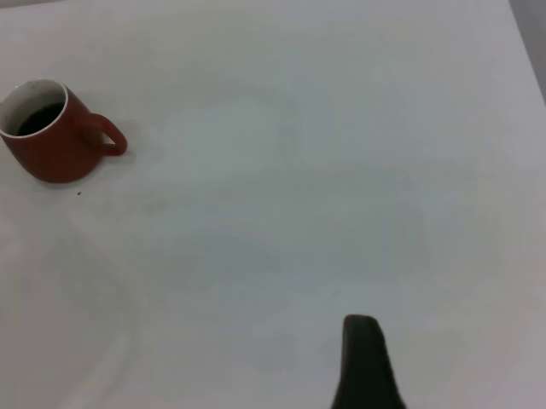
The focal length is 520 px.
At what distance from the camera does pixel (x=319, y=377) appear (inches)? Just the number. 18.3
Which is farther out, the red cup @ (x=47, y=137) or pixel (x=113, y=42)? pixel (x=113, y=42)
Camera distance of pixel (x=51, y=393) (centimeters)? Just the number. 48.5
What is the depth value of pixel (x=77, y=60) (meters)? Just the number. 0.696
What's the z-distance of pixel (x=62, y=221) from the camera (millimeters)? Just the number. 577
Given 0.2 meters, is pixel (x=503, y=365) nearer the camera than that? no
